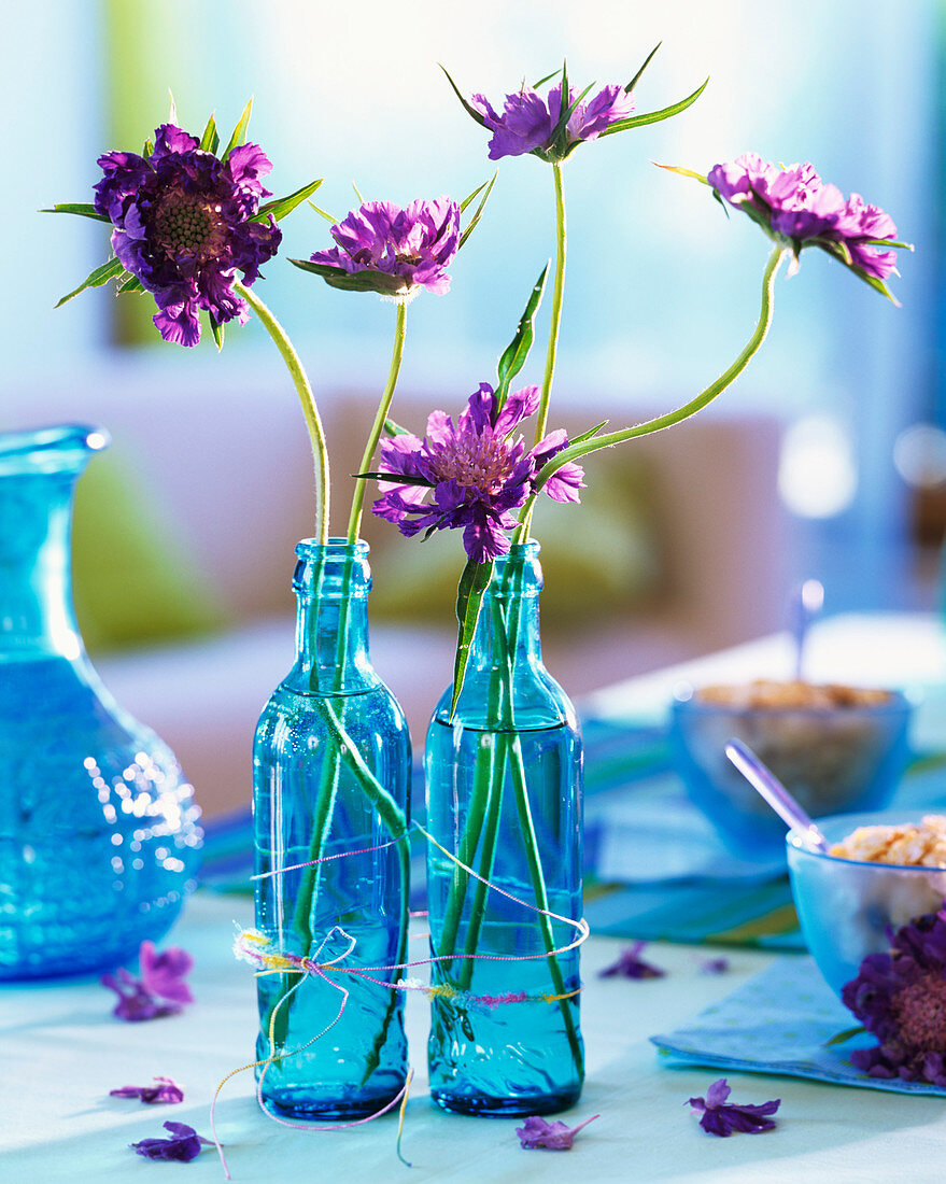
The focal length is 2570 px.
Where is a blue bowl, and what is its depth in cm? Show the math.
Location: (793, 757)
Edges: (677, 771), (907, 752)
Size in the image = √((907 − 677)² + (771 − 752)²) = 231 px
True size ≈ 11.5 cm
Depth = focal length × true size / size in the image = 2570 × 11.5 / 231 = 127.9 cm
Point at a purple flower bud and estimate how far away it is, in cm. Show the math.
Location: (187, 227)
Edges: (158, 128), (221, 322)
Size in the image = √((221 − 158)² + (322 − 128)²) = 204 px
True size ≈ 6.3 cm
Depth = focal length × true size / size in the image = 2570 × 6.3 / 204 = 79.4 cm
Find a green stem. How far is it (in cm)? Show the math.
Location: (553, 339)
Edges: (524, 541), (560, 165)
Size in the image = √((560 − 524)² + (541 − 165)²) = 378 px
True size ≈ 12.3 cm
Depth = focal length × true size / size in the image = 2570 × 12.3 / 378 = 83.6 cm
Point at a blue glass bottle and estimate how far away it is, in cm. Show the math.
Location: (329, 818)
Edges: (334, 539), (334, 1116)
Size in the image = 1116 − 539 = 577 px
True size ≈ 19.2 cm
Depth = focal length × true size / size in the image = 2570 × 19.2 / 577 = 85.5 cm
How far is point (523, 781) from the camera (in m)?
0.848
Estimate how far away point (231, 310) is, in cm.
80.2
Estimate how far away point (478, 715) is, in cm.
85.2
